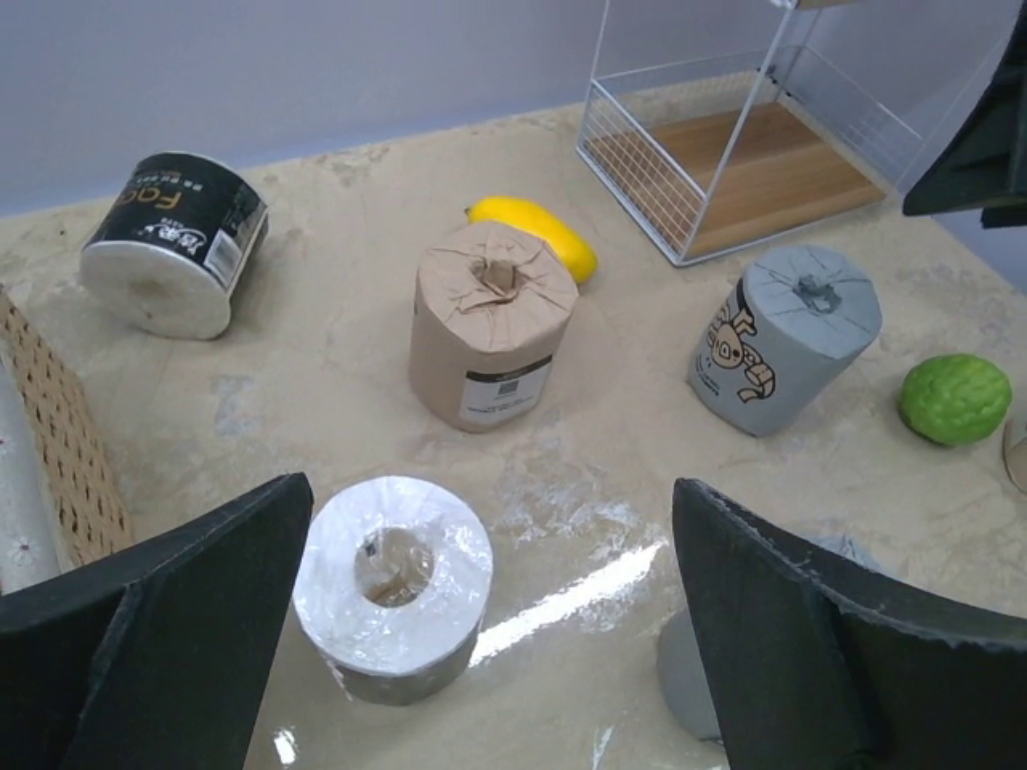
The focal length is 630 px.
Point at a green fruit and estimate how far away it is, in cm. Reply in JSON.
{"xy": [957, 397], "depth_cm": 48.3}
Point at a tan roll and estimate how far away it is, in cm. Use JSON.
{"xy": [493, 305], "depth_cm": 39.7}
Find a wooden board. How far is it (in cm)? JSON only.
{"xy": [787, 180], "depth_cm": 69.0}
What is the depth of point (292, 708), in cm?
35.8
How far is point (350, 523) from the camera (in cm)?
31.8
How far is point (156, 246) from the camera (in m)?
0.41
